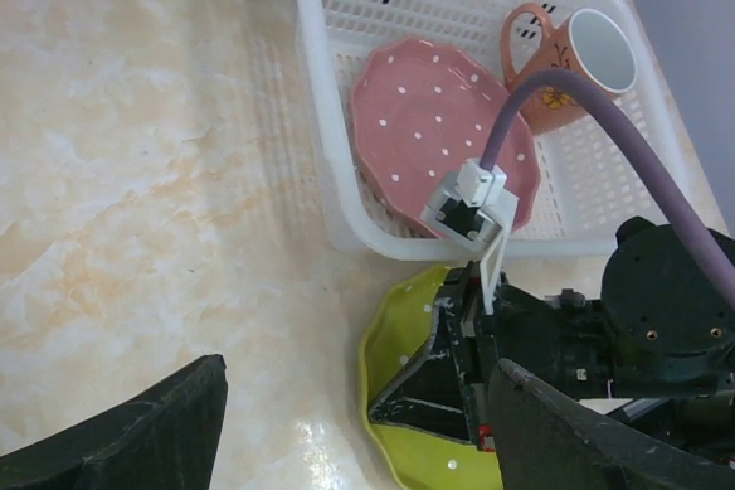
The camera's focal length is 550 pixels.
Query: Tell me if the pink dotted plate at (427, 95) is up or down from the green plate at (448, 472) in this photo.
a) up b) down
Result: a
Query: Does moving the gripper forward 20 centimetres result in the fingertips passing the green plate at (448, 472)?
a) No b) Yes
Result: b
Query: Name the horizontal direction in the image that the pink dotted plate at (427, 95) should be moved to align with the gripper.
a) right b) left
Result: b
